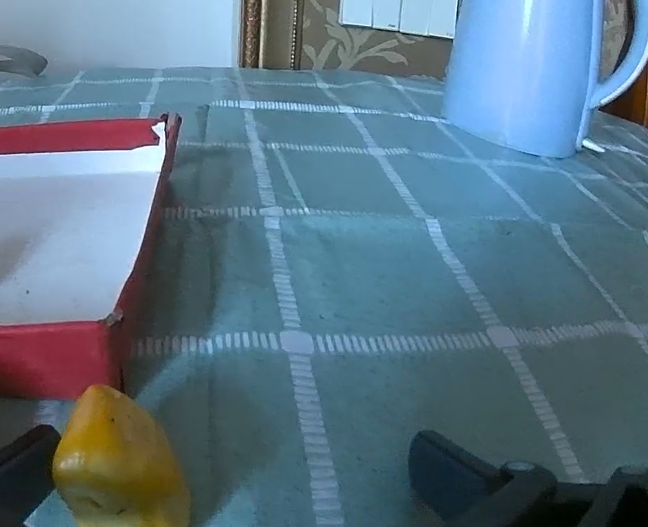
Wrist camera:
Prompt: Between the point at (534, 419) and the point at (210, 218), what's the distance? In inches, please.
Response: 7.4

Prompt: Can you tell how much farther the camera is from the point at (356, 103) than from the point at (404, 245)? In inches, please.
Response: 8.9

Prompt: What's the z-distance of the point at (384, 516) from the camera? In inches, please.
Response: 5.5

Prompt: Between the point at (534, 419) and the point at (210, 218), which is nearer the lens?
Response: point at (534, 419)

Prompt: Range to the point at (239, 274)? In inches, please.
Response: 9.2

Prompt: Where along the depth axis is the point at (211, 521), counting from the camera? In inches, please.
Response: 5.1

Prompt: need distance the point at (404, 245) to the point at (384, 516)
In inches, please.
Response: 6.4

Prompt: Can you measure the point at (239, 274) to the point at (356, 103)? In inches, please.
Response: 12.7

